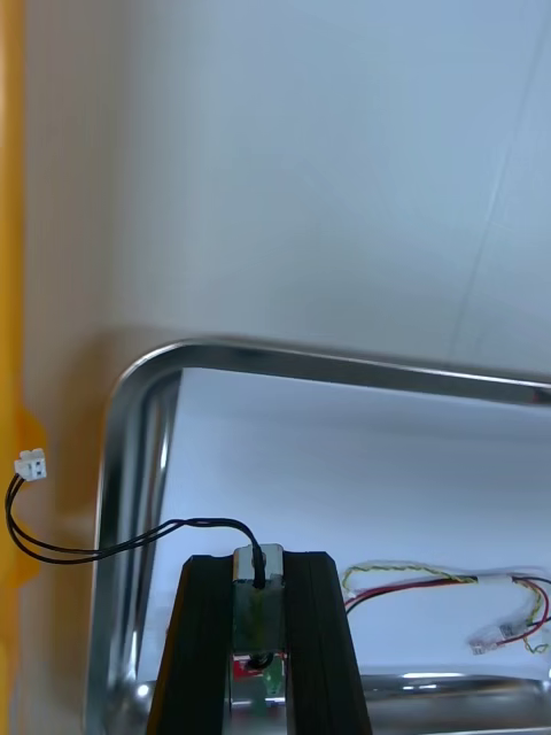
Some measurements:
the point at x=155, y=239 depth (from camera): 7.7 inches.
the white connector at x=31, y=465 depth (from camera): 8.4 inches.
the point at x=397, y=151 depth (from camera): 7.9 inches.
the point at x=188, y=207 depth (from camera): 7.6 inches.
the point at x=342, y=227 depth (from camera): 8.1 inches.
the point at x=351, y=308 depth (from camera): 8.6 inches.
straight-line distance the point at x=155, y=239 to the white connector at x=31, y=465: 4.8 inches.
